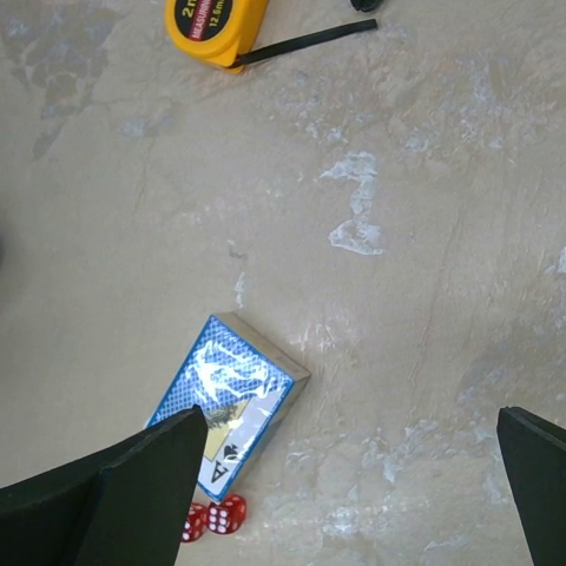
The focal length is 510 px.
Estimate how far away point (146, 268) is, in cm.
33.5
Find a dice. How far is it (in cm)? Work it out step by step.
Position in the image: (226, 513)
Edge pixels: (208, 514), (245, 514)
Size in the image = 245 - 208 = 37 px
True size: about 2.2 cm
Depth = focal length * true size / size in the image = 510 * 2.2 / 37 = 30.3 cm
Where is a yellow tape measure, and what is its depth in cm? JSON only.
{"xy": [212, 26], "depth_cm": 29.5}
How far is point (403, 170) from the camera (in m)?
0.282
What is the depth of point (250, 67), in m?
0.311
